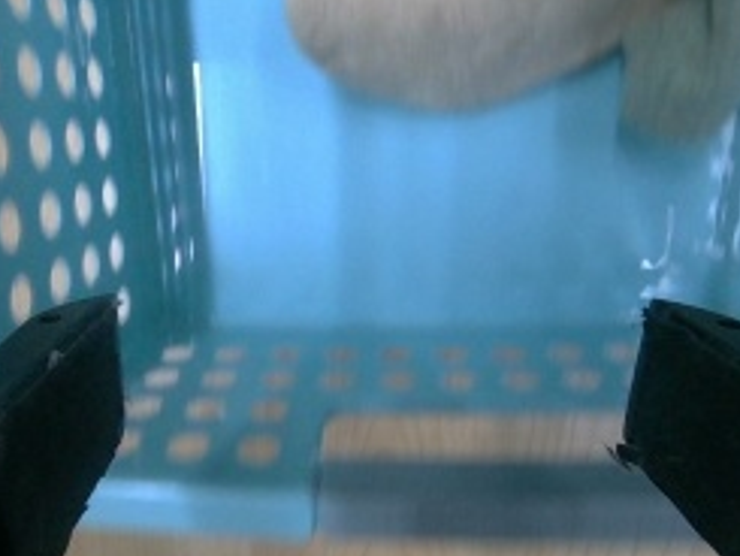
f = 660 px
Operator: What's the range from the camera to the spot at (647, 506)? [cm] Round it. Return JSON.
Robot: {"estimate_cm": 12}
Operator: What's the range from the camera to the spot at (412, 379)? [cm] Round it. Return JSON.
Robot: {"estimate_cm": 17}
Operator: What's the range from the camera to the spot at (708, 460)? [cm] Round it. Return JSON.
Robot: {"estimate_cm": 8}
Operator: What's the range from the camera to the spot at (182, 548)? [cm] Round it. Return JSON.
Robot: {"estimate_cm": 22}
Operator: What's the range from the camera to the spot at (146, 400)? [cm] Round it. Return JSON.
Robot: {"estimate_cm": 16}
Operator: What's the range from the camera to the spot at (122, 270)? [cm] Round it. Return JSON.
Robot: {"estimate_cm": 17}
